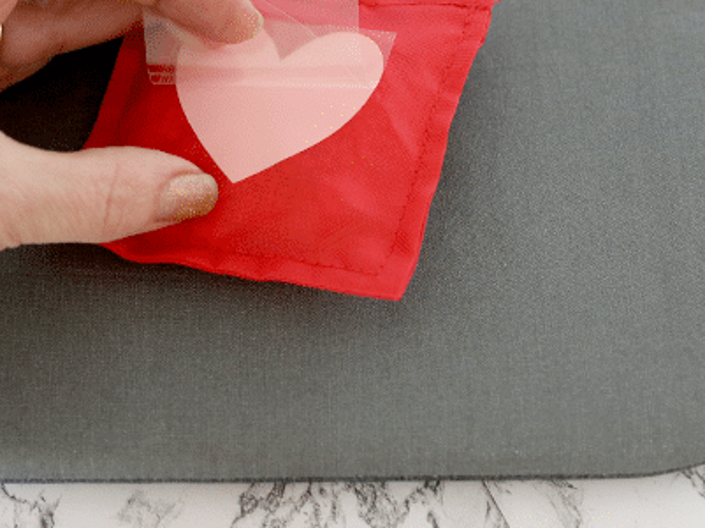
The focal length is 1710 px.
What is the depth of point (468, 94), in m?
0.53
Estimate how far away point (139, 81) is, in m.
0.53
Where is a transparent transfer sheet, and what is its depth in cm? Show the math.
Location: (273, 74)
Opposite edges: (180, 104), (392, 36)
Span in pixels = √((392 − 180)² + (104 − 36)²) = 223 px
Real span ≈ 6.7 cm
Distance from the camera = focal length × real span ÷ span in pixels = 1710 × 6.7 ÷ 223 = 51.4 cm
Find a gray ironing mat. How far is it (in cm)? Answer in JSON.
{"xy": [524, 220], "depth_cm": 50.2}
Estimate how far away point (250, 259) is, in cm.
49.1
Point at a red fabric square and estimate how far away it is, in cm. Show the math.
Location: (326, 182)
Opposite edges: (111, 249), (484, 37)
Span in pixels = √((484 − 111)² + (249 − 37)²) = 429 px
Real span ≈ 12.5 cm
Distance from the camera = focal length × real span ÷ span in pixels = 1710 × 12.5 ÷ 429 = 49.8 cm
